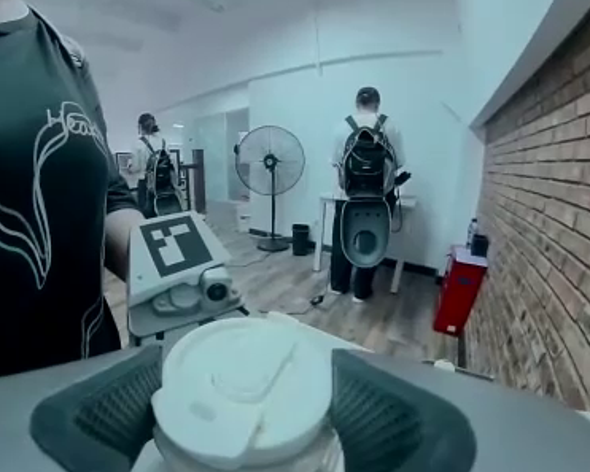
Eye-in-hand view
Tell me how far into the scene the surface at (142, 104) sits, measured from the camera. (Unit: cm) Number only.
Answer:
304.1
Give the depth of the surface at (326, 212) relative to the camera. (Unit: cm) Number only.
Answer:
242.8
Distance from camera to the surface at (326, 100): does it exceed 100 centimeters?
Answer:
yes
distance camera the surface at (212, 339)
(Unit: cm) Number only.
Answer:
10.4
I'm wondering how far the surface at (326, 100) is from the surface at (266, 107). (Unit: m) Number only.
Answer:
0.793
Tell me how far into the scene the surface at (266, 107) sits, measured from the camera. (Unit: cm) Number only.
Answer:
272.8
